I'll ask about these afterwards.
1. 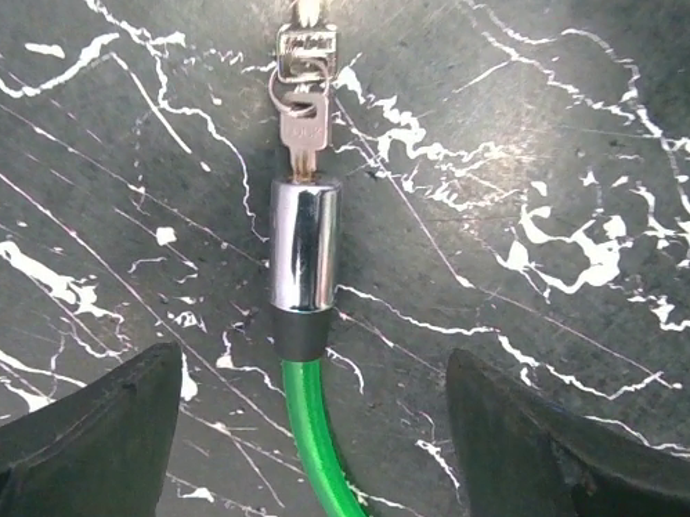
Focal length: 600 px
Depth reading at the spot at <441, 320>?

The spot at <441, 320> sits about 21.0 cm away.

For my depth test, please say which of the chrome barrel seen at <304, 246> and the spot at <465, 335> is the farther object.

It's the spot at <465, 335>.

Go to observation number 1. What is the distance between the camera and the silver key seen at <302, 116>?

Somewhere near 18.5 cm.

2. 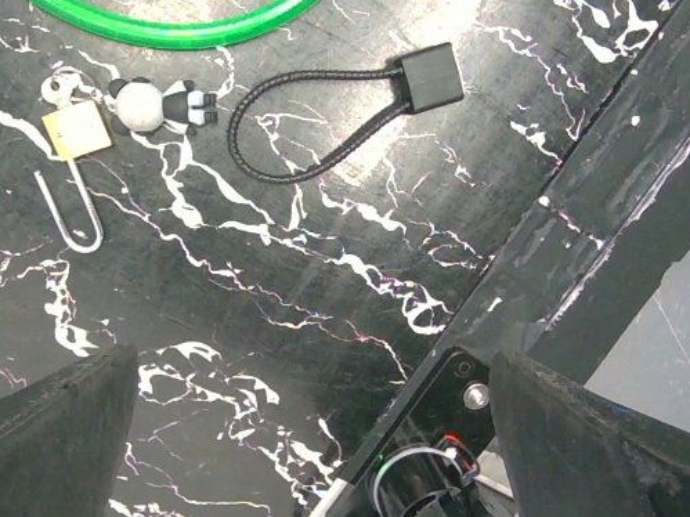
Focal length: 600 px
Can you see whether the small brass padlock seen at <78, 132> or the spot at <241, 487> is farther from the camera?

Probably the spot at <241, 487>.

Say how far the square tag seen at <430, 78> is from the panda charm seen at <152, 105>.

It's about 15.5 cm.

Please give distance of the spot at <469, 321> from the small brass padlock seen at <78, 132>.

Approximately 27.2 cm.

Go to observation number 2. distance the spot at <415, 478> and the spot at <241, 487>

roughly 12.4 cm

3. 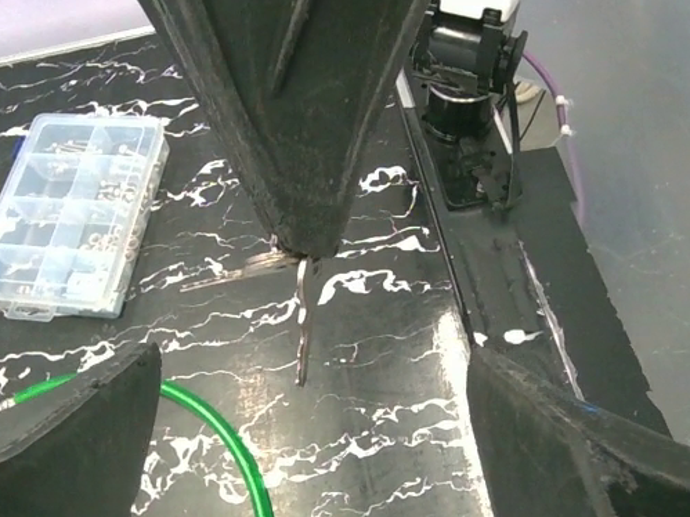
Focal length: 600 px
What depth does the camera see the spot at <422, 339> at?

I'd estimate 49.5 cm.

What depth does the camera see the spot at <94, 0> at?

I'd estimate 71.5 cm.

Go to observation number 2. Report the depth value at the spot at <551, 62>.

Looks like 37.8 cm.

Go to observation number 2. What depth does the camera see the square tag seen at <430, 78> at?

The camera is 34.6 cm from the square tag seen at <430, 78>.

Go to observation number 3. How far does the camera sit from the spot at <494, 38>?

That's 45.8 cm.

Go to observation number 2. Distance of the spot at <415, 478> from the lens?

I'd estimate 38.1 cm.

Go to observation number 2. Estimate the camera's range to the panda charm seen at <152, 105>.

The panda charm seen at <152, 105> sits about 32.3 cm away.

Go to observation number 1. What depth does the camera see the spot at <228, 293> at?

Depth: 20.1 cm.

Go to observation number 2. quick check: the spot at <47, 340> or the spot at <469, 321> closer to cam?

The spot at <47, 340> is in front.

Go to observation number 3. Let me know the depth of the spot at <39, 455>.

Close to 8.4 cm.

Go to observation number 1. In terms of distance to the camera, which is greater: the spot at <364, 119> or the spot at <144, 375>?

Farther: the spot at <364, 119>

